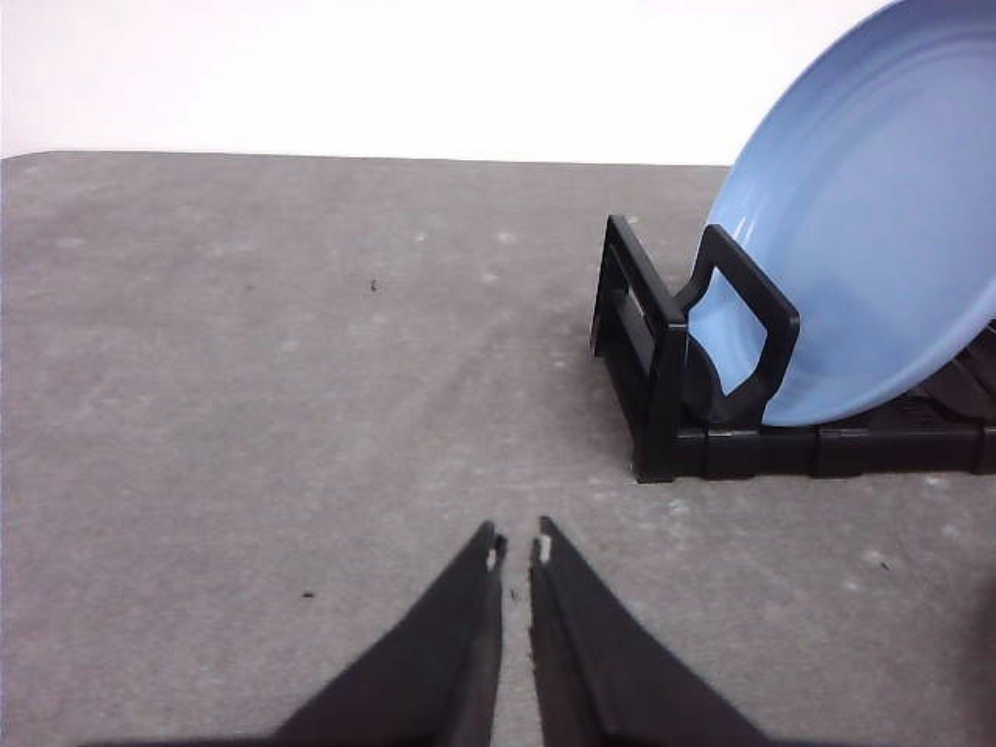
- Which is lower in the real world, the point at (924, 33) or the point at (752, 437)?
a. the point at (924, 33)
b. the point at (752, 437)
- b
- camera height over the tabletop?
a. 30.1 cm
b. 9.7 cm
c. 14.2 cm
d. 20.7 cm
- d
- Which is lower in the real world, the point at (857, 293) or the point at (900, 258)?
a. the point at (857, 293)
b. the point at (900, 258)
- a
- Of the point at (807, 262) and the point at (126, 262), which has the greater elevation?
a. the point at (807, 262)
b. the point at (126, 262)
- a
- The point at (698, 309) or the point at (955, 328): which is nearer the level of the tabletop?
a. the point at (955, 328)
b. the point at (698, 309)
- b
